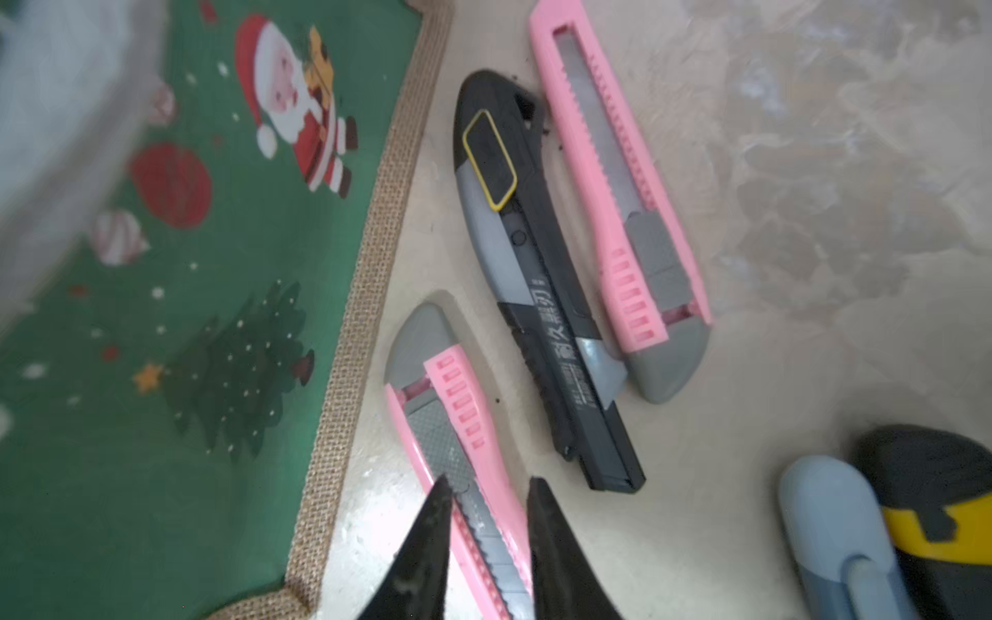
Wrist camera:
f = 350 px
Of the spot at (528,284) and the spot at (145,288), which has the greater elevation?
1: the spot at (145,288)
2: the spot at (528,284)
1
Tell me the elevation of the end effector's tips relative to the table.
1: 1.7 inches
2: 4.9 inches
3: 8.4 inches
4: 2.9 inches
1
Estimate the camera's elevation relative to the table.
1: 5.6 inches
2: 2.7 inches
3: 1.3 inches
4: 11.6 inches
1
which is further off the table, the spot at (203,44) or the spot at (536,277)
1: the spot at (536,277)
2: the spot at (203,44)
2
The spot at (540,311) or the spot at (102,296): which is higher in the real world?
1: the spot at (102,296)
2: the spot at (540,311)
1
